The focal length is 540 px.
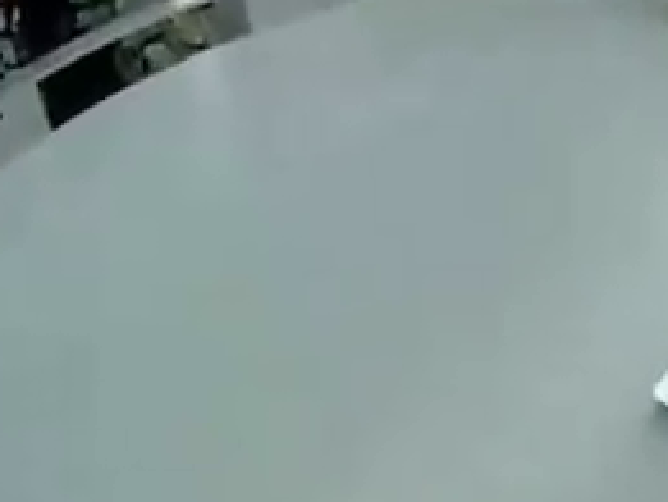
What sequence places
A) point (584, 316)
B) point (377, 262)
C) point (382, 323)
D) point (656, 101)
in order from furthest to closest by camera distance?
point (656, 101)
point (377, 262)
point (382, 323)
point (584, 316)

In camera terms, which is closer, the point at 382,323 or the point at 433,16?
the point at 382,323

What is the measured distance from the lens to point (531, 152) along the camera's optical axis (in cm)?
37.2

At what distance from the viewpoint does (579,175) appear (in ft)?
1.098

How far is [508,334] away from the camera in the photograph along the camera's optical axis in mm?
236

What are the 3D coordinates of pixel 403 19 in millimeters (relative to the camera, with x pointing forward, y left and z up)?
(820, -88, 376)

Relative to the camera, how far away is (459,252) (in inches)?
11.50

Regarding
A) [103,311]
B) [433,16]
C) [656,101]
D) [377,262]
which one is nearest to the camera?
[377,262]

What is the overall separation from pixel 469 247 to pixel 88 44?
2386 mm

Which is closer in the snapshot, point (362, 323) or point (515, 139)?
point (362, 323)

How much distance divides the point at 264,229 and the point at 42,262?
0.732 feet

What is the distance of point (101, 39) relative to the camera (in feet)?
6.874

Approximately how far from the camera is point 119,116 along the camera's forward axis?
0.735 metres

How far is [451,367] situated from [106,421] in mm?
179

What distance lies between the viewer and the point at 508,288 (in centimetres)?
26.0

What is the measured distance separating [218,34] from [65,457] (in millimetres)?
2809

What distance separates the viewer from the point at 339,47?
28.42 inches

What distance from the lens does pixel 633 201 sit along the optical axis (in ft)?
0.982

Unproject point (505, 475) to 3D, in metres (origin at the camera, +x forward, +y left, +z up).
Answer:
(0.180, -0.061, -0.082)

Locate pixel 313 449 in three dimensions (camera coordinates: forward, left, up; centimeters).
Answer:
(21.2, 1.0, -7.9)

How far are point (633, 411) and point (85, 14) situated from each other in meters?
3.690

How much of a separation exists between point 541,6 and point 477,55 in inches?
12.74

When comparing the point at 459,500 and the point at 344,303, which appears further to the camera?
the point at 344,303
